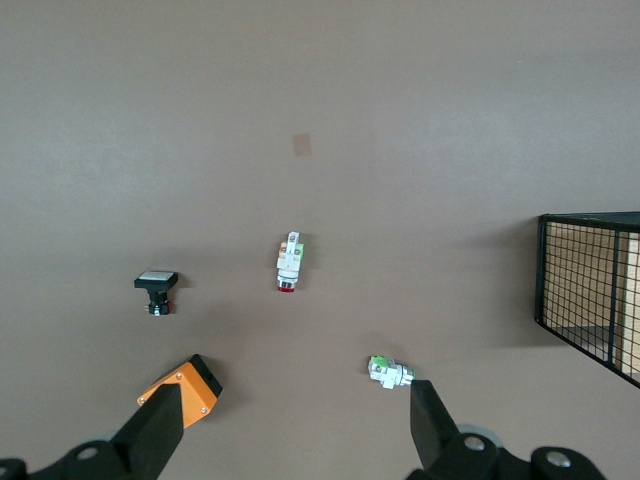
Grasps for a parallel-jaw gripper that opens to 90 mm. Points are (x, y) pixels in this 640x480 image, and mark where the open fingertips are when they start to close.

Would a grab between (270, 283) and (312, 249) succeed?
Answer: Yes

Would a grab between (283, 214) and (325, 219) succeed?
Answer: No

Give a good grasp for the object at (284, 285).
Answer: [[273, 258], [307, 264]]

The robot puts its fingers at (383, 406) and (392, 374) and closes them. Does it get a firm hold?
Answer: No

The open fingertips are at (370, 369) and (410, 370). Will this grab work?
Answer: No

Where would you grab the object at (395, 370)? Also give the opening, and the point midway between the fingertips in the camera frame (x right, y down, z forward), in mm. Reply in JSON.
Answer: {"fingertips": [[382, 388], [394, 350]], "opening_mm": 61, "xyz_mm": [96, 185, 571]}

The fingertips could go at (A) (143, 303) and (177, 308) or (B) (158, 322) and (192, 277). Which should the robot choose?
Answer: A

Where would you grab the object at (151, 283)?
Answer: [[130, 276], [180, 299]]

